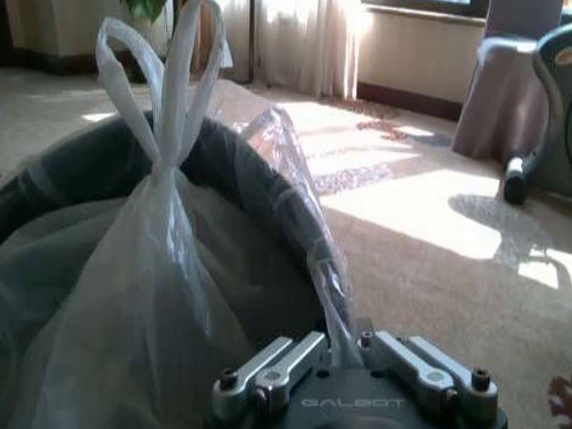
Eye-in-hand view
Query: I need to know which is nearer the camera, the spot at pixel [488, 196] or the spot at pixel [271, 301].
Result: spot at pixel [271, 301]
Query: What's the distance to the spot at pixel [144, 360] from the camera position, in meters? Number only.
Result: 0.16
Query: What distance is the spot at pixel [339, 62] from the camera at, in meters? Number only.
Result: 2.57
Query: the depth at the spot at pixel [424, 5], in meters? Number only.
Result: 2.45
